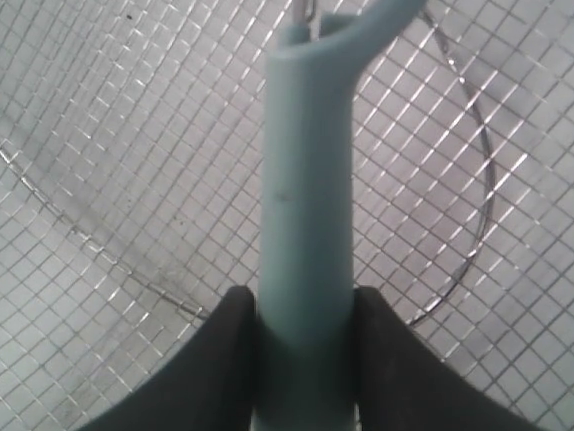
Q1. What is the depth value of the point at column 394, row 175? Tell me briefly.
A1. About 0.14 m.

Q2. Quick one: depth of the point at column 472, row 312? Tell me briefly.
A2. Roughly 0.14 m.

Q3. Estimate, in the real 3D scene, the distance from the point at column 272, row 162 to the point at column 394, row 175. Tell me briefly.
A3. Close to 0.05 m.

